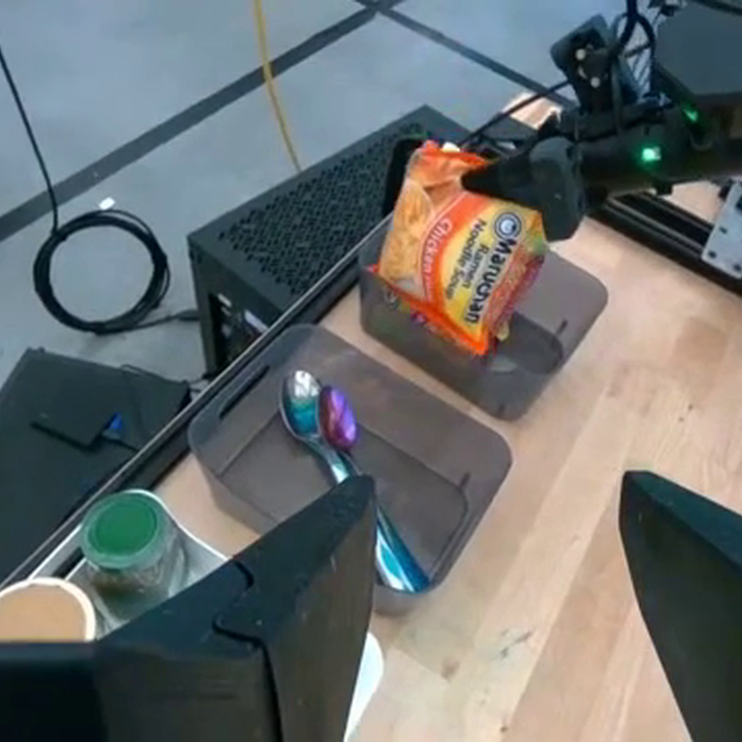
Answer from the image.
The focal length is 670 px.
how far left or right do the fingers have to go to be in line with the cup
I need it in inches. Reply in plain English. The side-to-side move that centers the gripper on the cup is 8.0 inches to the left.
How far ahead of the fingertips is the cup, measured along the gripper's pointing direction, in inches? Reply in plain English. To be level with the cup, the gripper must still advance 6.6 inches.
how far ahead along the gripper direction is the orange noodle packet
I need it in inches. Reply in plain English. The axial distance from the jaws to the orange noodle packet is 16.3 inches.
